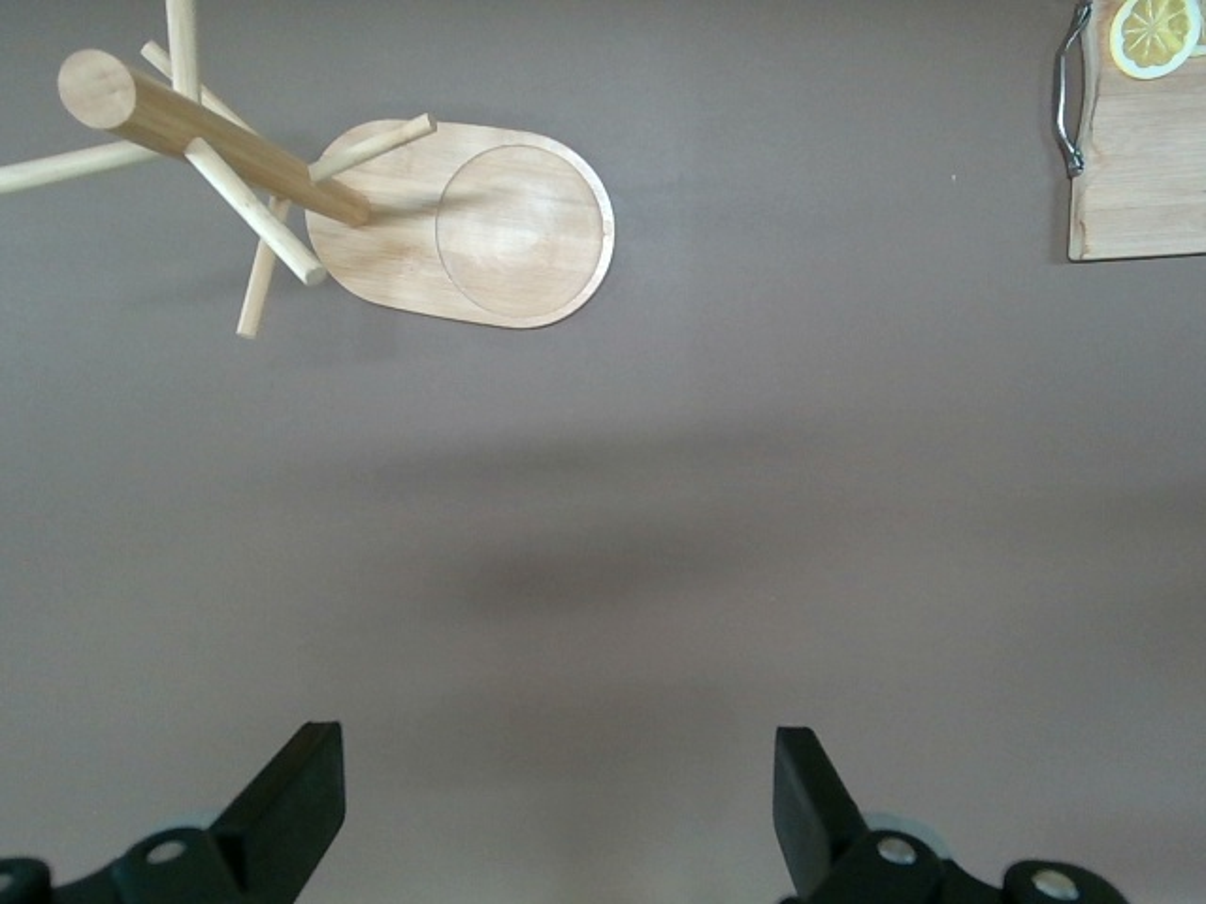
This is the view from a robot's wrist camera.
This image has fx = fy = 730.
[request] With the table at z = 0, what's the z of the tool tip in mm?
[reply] The tips are 403 millimetres up.
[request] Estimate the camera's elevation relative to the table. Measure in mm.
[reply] The camera is at 552 millimetres.
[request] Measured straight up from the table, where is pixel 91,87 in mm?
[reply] Its height is 282 millimetres.
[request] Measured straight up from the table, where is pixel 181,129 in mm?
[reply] It's 257 millimetres up.
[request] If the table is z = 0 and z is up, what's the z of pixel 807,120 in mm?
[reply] It's 0 millimetres up.
